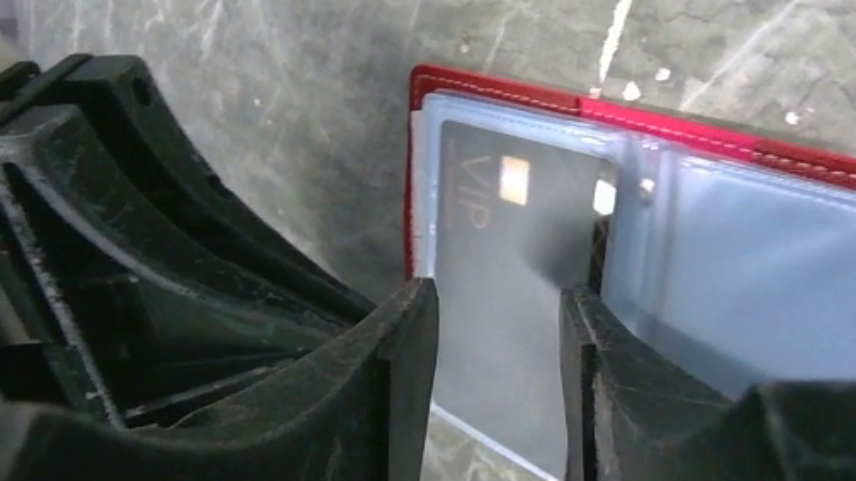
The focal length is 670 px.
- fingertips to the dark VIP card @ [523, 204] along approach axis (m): 0.021
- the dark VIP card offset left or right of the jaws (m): right: 0.003
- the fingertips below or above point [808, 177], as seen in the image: below
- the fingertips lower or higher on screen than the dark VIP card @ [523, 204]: lower
